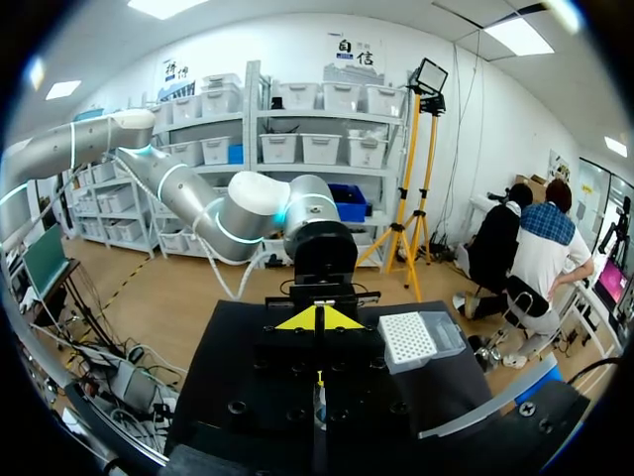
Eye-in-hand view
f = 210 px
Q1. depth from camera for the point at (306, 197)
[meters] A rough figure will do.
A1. about 0.3 m

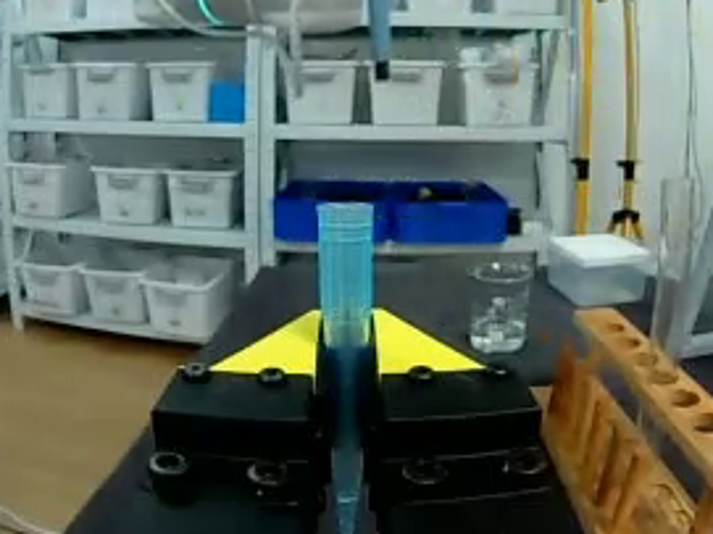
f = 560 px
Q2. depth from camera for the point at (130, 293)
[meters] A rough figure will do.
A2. about 2.1 m

